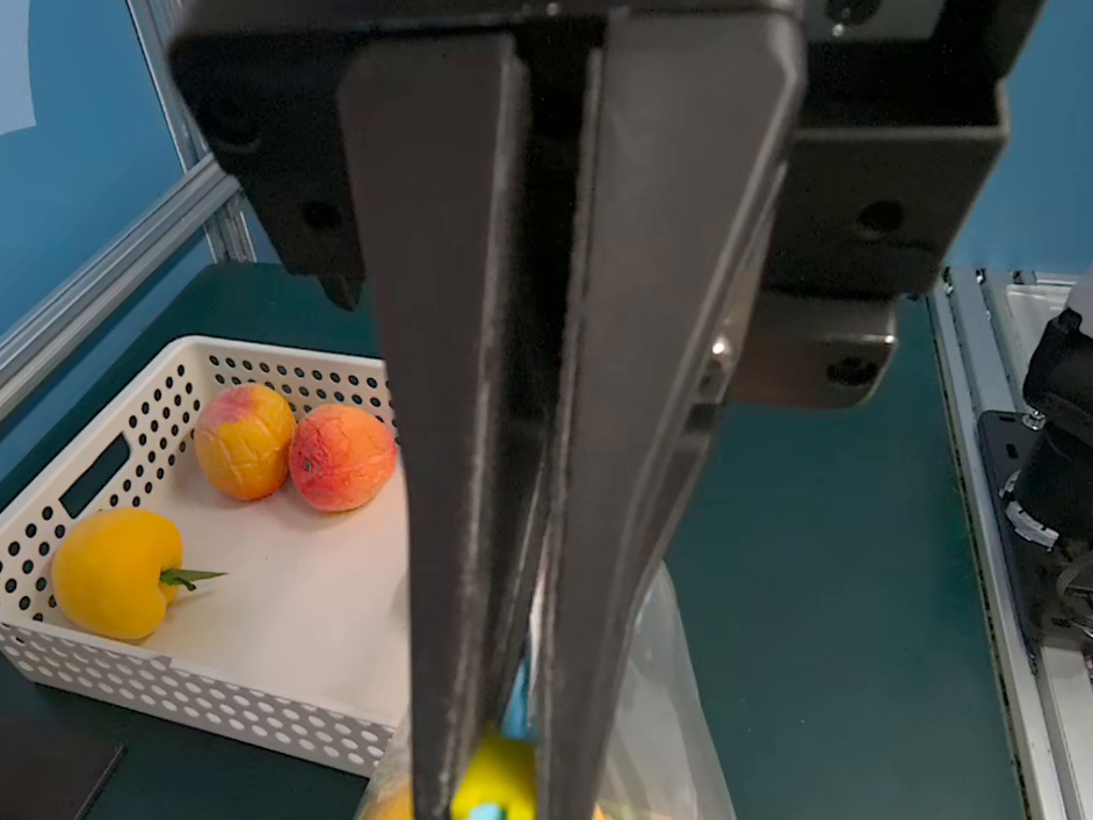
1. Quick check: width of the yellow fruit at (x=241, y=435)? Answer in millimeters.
63 millimeters
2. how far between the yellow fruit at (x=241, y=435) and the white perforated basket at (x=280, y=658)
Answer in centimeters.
15.0 centimeters
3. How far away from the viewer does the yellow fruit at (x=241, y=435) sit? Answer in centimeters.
52.6 centimeters
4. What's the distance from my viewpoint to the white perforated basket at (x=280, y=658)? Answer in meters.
0.464 meters
